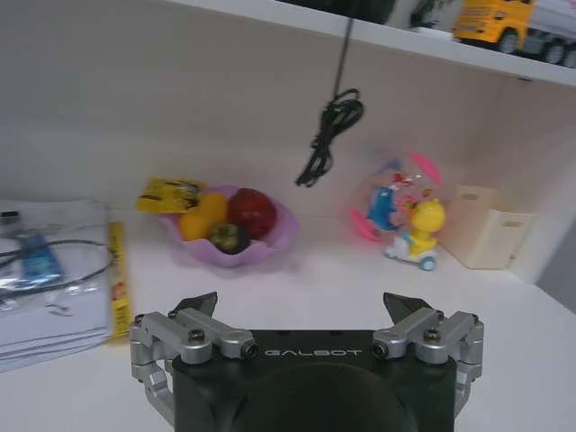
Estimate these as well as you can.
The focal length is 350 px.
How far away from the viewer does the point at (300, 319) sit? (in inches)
About 17.8 in.
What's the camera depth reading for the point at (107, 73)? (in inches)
Roughly 20.3 in from the viewpoint.
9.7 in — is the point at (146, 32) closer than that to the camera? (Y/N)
N
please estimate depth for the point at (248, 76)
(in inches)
The point at (248, 76) sits about 22.2 in away.
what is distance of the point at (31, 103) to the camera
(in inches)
Estimated at 20.2 in.
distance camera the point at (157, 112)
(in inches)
I'd estimate 22.0 in.
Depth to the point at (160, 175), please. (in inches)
About 24.0 in from the camera.
